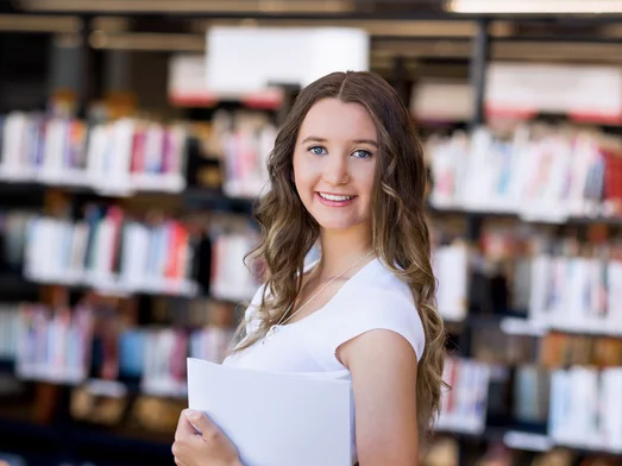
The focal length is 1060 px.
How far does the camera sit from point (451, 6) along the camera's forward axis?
4525 millimetres

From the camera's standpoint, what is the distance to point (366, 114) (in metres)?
1.73

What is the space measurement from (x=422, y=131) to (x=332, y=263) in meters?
5.18

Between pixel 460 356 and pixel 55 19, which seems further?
pixel 55 19

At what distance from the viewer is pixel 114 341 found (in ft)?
16.5

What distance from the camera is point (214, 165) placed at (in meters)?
5.22

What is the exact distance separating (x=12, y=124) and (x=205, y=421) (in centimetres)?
366

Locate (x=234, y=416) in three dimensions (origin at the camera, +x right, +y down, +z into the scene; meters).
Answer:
(-0.12, 0.29, 1.68)

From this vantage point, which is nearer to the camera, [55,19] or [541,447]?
[541,447]

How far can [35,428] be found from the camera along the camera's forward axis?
17.1ft

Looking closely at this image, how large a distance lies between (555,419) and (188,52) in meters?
4.85

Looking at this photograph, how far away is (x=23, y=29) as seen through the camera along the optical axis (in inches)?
245

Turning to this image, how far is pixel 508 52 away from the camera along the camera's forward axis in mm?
6471

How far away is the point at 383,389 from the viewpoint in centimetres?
158

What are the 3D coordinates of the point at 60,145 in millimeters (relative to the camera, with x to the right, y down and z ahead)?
(-1171, -408, 4964)

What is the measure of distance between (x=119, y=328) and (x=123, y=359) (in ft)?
0.50

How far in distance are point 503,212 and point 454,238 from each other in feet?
1.62

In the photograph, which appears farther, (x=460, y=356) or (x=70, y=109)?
(x=70, y=109)

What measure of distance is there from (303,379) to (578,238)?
4.85 metres

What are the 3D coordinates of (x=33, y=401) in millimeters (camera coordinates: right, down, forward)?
(-1683, 1022, 6449)

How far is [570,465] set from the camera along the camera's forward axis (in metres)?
5.18
